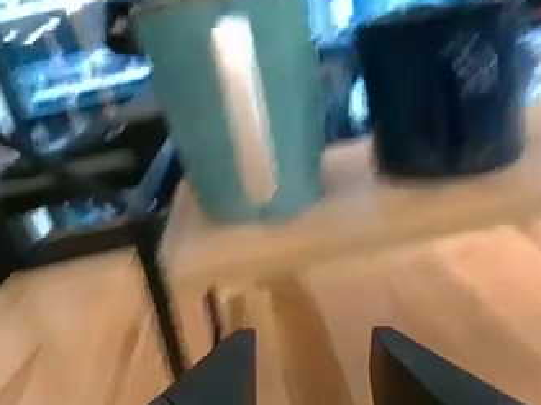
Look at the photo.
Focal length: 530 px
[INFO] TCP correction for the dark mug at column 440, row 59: Right 2.8 in, then up 2.2 in
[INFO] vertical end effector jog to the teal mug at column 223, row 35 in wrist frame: Up 2.6 in
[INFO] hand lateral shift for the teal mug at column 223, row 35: Left 1.2 in
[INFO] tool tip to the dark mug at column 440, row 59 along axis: 7.1 in
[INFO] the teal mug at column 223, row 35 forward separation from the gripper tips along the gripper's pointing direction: 6.4 in
